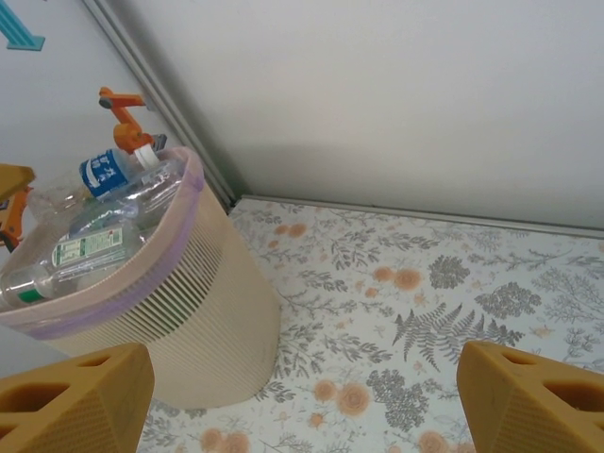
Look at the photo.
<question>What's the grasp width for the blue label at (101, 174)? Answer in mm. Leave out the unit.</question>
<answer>45</answer>
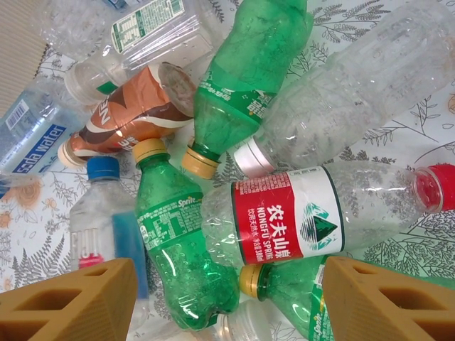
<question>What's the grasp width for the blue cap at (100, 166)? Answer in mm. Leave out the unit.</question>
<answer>20</answer>
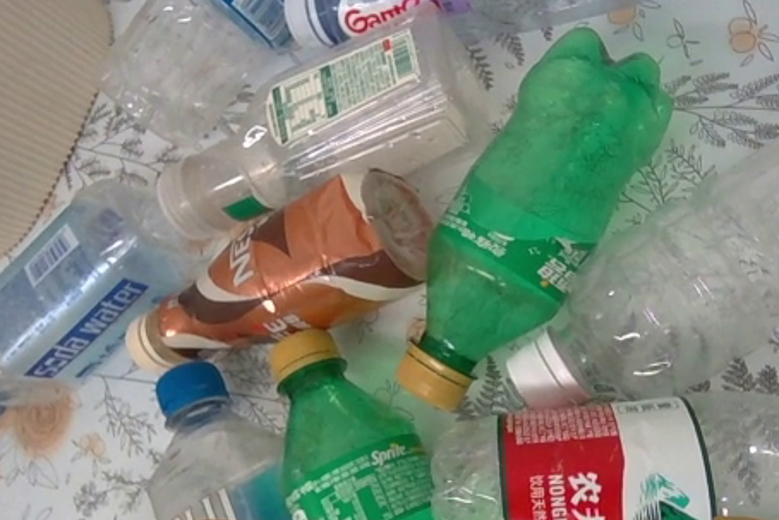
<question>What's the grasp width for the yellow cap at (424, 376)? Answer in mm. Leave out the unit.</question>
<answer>17</answer>
